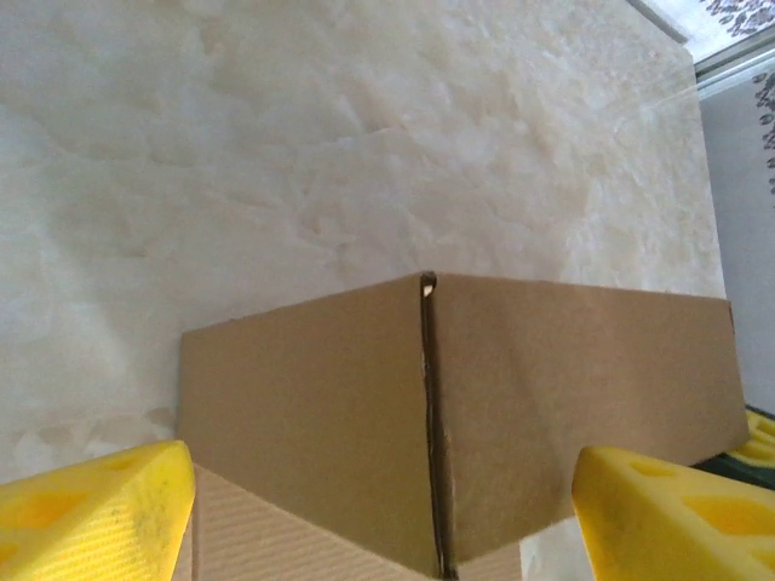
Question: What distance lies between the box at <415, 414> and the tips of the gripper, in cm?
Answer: 1.7

